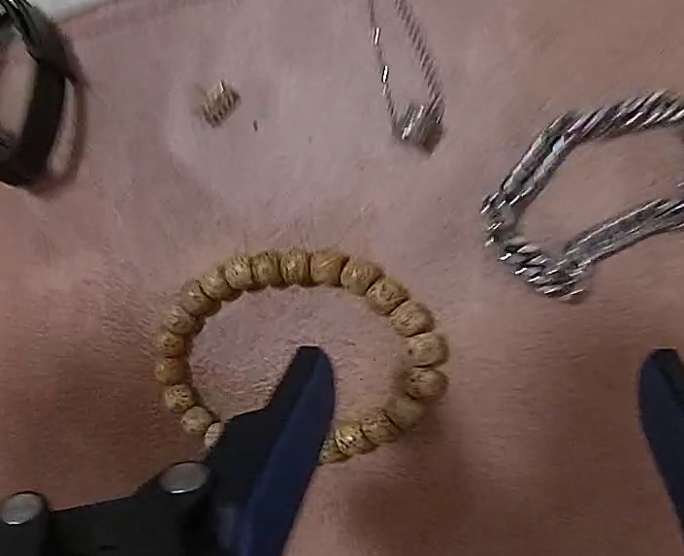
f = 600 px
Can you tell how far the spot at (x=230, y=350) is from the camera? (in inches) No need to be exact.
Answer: Approximately 7in
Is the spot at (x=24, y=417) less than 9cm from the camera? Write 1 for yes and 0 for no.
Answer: 0
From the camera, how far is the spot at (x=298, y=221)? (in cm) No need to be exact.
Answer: Approximately 17cm
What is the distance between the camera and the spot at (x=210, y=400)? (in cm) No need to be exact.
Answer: Approximately 18cm
